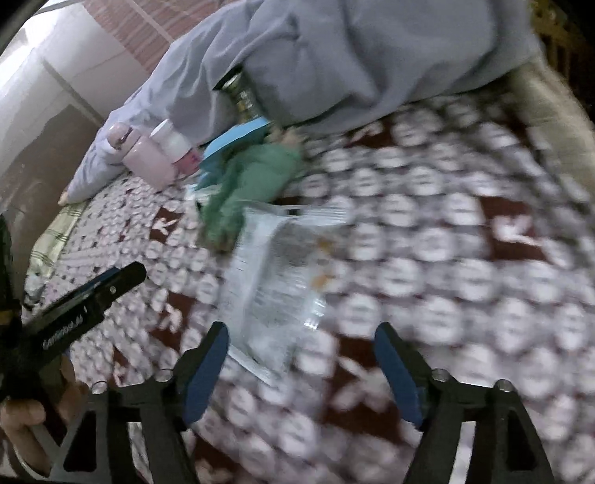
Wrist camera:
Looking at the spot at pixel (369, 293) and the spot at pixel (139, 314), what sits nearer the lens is the spot at pixel (369, 293).
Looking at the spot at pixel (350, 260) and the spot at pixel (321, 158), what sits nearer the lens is the spot at pixel (350, 260).
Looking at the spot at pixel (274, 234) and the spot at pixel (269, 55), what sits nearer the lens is the spot at pixel (274, 234).
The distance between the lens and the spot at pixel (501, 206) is 12.7 cm.
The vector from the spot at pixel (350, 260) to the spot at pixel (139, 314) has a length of 25.4 cm.
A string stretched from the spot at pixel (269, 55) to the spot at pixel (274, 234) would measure 19.2 cm.
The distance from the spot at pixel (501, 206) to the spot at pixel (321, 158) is 16.7 cm.
